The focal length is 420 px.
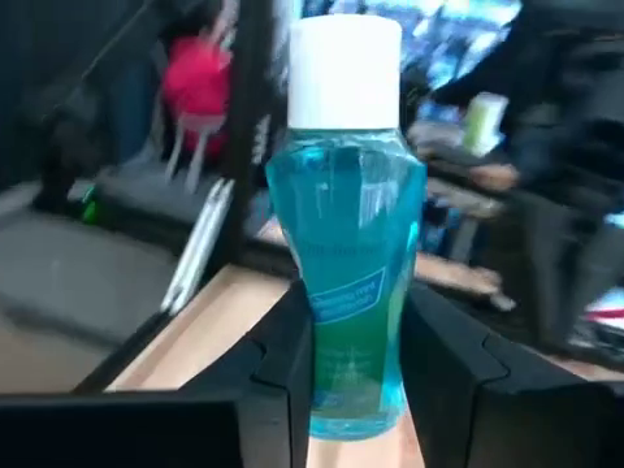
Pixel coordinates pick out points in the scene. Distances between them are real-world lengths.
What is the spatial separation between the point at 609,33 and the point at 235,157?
348 mm

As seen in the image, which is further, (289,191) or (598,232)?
(598,232)

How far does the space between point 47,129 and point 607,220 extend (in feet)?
1.905

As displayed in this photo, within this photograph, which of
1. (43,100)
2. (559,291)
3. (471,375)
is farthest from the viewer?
(43,100)

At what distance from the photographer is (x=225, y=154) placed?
0.473m

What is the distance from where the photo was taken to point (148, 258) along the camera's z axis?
525 mm

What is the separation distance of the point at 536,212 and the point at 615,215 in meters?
0.049

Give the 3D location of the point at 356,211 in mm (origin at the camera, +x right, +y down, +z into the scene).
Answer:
(9, -4, 83)

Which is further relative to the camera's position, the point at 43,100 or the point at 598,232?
the point at 43,100

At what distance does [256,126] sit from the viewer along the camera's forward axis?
17.99 inches

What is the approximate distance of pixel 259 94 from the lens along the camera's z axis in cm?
44.1

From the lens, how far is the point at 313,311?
0.092 metres

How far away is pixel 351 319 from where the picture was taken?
9.0 cm

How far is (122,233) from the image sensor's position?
55.1 centimetres

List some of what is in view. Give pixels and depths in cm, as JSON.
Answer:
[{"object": "small teal bottle", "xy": [343, 247], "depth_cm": 8.6}]

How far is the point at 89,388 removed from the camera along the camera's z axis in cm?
32.7

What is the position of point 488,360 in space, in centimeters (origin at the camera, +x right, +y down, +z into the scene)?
(2.8, 2.0, 6.6)

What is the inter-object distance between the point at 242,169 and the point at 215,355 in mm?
203
